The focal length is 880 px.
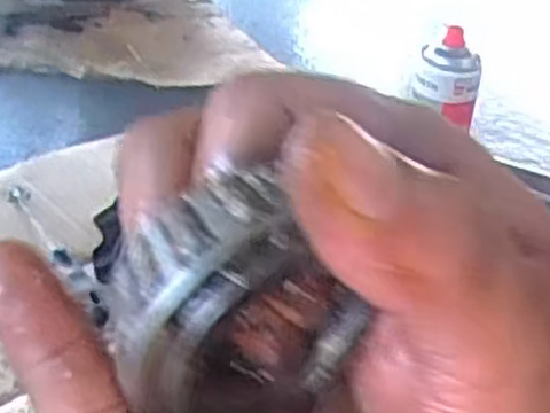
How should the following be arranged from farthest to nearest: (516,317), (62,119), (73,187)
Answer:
(62,119)
(73,187)
(516,317)

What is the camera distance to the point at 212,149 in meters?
0.159

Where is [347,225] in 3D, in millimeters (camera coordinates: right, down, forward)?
(11, 3, 133)

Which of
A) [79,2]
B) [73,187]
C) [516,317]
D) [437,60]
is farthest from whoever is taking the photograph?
[79,2]

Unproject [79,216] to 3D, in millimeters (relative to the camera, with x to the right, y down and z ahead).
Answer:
(-199, 10, 916)

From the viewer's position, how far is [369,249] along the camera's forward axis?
134 mm

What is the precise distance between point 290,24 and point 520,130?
1.395ft

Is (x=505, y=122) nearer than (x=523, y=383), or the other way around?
(x=523, y=383)

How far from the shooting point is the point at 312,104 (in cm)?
16.2

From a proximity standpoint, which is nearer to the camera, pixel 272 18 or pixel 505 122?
pixel 505 122

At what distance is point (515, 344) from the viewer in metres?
0.150

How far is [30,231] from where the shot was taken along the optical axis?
0.895m

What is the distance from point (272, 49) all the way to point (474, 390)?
3.831ft

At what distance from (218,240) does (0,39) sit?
1223mm

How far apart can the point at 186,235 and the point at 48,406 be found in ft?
0.132

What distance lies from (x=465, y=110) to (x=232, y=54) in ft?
1.617

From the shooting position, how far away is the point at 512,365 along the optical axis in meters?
0.151

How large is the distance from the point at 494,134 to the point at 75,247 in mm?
563

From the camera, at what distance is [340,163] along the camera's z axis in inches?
5.21

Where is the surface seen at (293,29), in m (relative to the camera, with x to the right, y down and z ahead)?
(0.030, -0.281, 1.388)

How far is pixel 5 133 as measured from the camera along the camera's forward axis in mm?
1056

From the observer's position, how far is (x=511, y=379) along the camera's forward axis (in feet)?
0.498

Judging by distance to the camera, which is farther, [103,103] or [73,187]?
[103,103]
